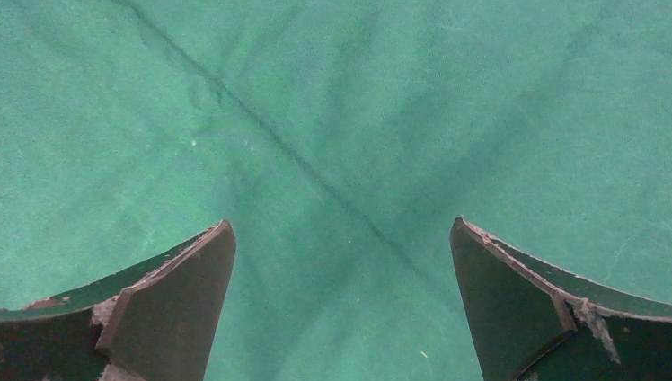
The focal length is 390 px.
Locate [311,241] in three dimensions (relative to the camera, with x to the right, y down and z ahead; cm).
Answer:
(-1.4, 3.0, 23.2)

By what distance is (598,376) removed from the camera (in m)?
0.063

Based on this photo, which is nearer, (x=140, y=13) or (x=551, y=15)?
(x=140, y=13)

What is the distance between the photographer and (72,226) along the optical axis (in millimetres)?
210

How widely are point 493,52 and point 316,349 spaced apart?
0.215 meters

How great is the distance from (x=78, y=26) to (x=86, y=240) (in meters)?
0.112

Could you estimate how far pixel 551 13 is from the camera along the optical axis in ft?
0.806

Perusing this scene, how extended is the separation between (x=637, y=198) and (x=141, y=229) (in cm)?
32.6

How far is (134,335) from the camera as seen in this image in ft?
0.266

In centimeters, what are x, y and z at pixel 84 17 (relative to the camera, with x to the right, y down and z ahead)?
(-13.0, -9.0, 20.2)

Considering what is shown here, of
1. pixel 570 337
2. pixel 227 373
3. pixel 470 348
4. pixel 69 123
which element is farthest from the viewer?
pixel 470 348

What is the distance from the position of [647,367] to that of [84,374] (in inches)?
3.46

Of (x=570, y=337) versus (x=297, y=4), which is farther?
(x=297, y=4)

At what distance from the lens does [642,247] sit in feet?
0.896

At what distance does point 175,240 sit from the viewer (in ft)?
0.719

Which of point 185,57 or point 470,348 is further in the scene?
point 470,348

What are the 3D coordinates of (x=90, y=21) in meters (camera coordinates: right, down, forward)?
(-0.128, -0.088, 0.203)

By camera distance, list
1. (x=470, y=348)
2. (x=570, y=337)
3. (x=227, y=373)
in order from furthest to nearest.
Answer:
(x=470, y=348)
(x=227, y=373)
(x=570, y=337)

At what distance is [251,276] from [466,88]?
174 millimetres

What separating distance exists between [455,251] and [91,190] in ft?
0.620

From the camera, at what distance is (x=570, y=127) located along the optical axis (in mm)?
255

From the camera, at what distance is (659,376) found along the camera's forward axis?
0.054m

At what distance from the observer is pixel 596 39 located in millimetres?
253
